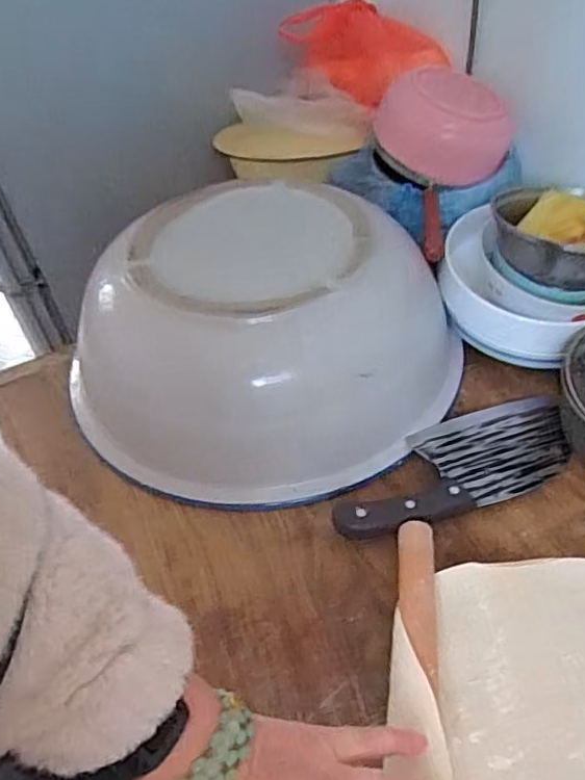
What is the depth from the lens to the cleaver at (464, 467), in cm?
52.9
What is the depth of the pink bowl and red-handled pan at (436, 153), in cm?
59.6
